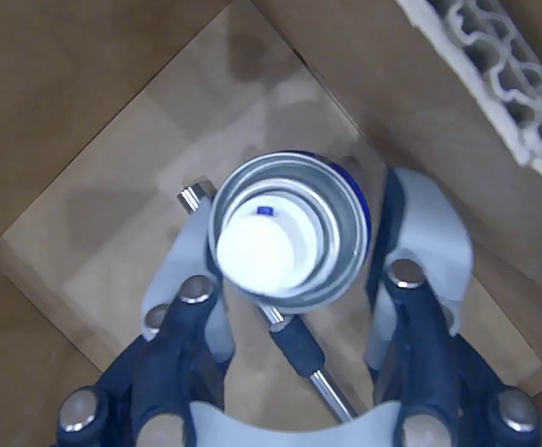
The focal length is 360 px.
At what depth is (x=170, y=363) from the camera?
7.9cm

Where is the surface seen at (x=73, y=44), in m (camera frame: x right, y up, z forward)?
(-0.069, 0.060, 0.123)

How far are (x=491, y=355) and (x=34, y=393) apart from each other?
257 mm

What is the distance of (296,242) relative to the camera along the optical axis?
0.300 feet

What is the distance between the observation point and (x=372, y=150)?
18.6cm

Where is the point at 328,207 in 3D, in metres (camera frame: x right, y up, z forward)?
(0.015, 0.003, 0.097)

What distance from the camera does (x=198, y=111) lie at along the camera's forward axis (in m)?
0.19

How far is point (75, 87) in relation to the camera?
148mm

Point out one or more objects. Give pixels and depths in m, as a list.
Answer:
- box floor (160, 147): 0.202 m
- upright blue spray can (293, 205): 0.094 m
- black grip (301, 346): 0.199 m

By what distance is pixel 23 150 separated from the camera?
0.527 ft

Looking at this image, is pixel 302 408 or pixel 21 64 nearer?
pixel 21 64

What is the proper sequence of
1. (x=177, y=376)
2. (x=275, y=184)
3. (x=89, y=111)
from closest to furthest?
(x=177, y=376), (x=275, y=184), (x=89, y=111)

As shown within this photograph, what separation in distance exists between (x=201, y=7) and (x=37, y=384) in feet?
0.70

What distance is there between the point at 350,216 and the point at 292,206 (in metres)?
0.02

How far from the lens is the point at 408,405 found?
2.55 inches

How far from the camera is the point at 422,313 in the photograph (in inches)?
3.09

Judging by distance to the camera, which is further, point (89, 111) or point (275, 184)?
point (89, 111)
